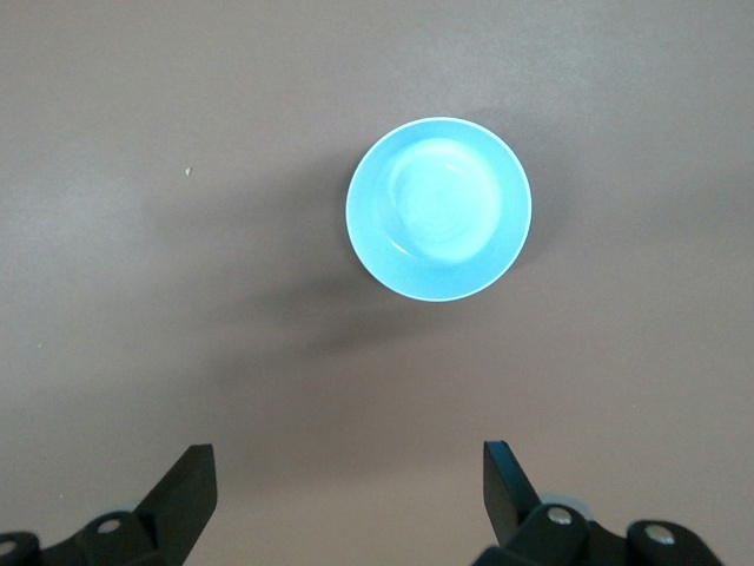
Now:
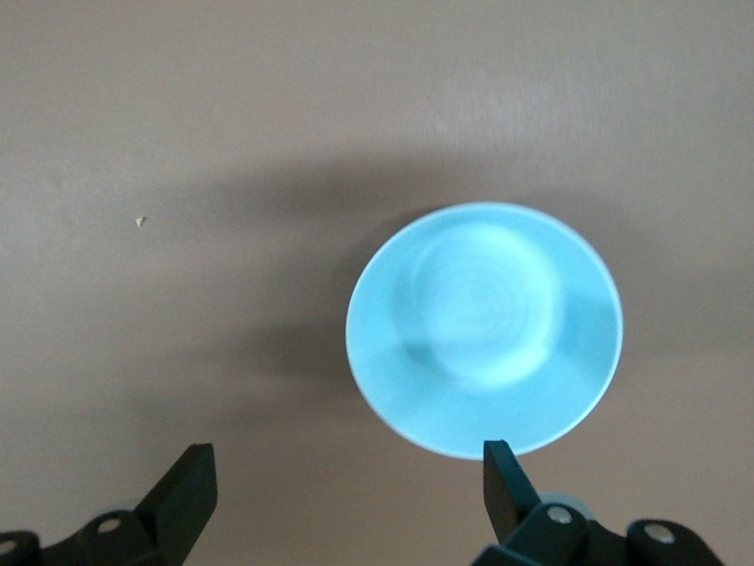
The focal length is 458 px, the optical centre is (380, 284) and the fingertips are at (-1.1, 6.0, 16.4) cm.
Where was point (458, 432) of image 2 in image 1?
[430, 285]
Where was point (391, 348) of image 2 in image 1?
[379, 236]
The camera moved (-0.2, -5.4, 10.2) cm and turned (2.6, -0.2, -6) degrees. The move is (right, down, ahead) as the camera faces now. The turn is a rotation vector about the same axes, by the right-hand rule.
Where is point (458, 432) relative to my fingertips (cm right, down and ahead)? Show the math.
In image 1: (430, 285)
Lens distortion: small
Corrected for the turn = (430, 285) rotated by (-2.6, 0.2, 6) degrees = (430, 311)
Shift in y = 311 - 432 = -121 px
Pixels from centre = 311 - 284 = 27 px
Depth = (focal length * move down - pixels from centre * move ahead) / shift = (458 * (-5.4) - 27 * 10.2) / (-121) = (-2473.2 - 275.4) / (-121) = -2748.6 / (-121) = 22.7 cm
Right of the camera = (x - centre x) * depth / focal length = (458 - 380) * 22.7 / 458 = 3.9 cm
Down from the camera = (y - centre y) * depth / focal length = (432 - 284) * 22.7 / 458 = 7.3 cm
From the fingertips = (right, down, depth) - fingertips = (3.9, 7.3, 22.7) - (-1.1, 6.0, 16.4) = (5.0, 1.3, 6.3) cm
Is that point where the fingertips would close? no
